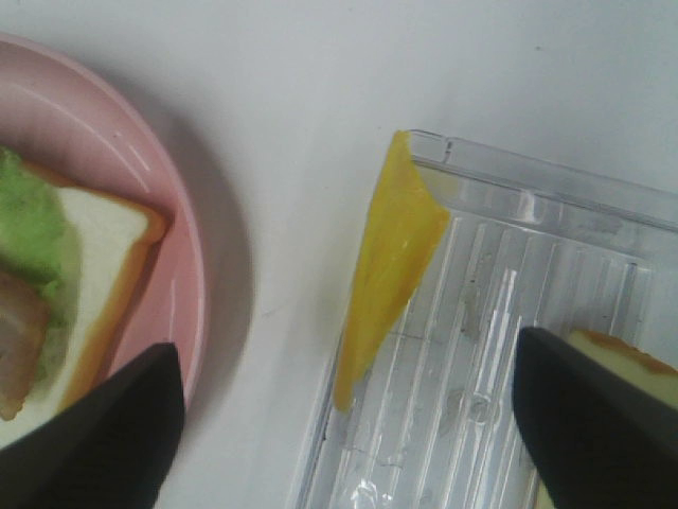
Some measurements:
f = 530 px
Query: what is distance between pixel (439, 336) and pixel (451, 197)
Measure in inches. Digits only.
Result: 2.4
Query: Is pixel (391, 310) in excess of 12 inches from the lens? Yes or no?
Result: no
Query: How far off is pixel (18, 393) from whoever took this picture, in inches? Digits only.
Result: 7.7
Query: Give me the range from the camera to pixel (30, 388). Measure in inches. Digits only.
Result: 7.8
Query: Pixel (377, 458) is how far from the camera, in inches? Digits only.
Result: 8.8
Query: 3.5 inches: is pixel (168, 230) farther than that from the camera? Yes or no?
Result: yes
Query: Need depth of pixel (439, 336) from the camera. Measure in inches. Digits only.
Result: 8.9
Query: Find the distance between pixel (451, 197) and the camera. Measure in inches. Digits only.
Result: 9.0
